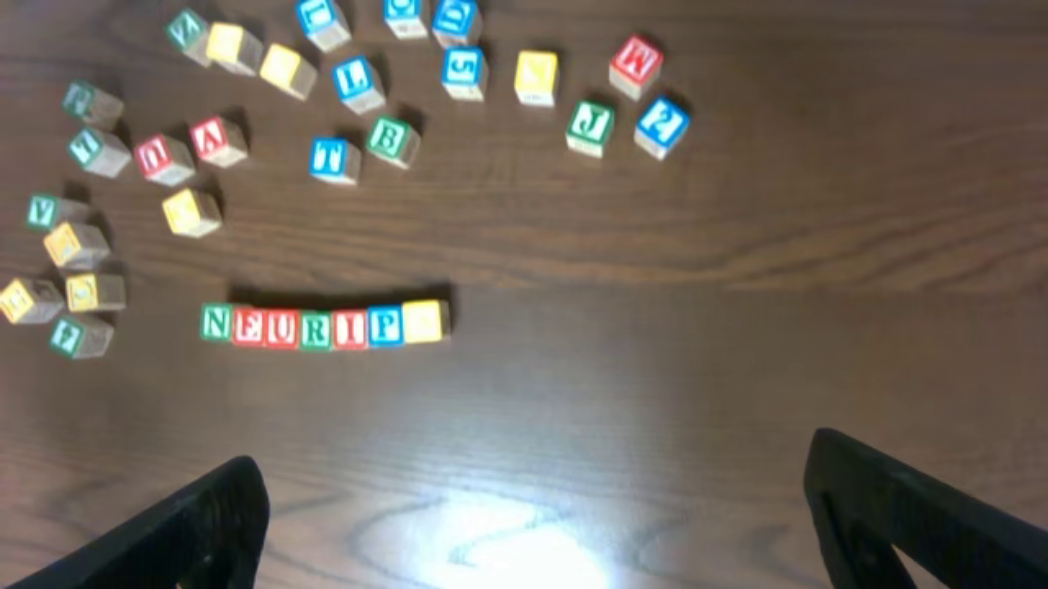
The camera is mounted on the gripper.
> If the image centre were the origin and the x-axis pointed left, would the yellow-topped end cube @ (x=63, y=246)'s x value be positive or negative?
positive
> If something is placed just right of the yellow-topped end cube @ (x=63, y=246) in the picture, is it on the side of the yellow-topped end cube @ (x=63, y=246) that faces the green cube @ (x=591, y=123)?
yes
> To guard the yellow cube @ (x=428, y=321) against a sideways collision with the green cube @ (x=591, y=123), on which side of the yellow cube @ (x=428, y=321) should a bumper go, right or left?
right
